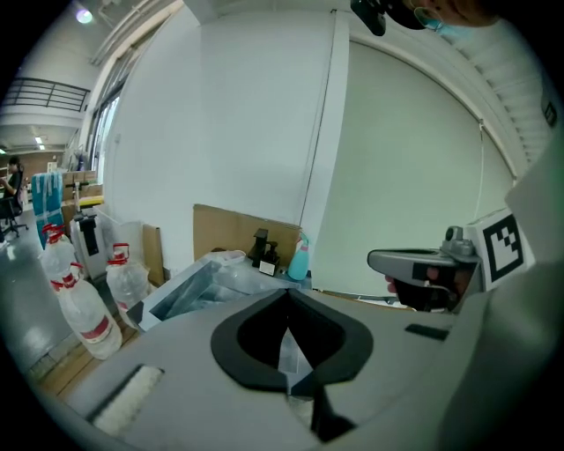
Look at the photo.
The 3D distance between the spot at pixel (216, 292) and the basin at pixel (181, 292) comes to 18.5 centimeters.
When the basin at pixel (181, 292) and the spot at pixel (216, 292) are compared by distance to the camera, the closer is the basin at pixel (181, 292).
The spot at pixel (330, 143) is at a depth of 52.7 centimeters.
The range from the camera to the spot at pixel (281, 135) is 55.7 centimeters.
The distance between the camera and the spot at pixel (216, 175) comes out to 63.0 centimeters.
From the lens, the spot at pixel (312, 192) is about 58.8 centimeters away.
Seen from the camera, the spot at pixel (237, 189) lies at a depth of 63.5 centimeters.
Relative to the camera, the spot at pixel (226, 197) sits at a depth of 65.0 centimeters.
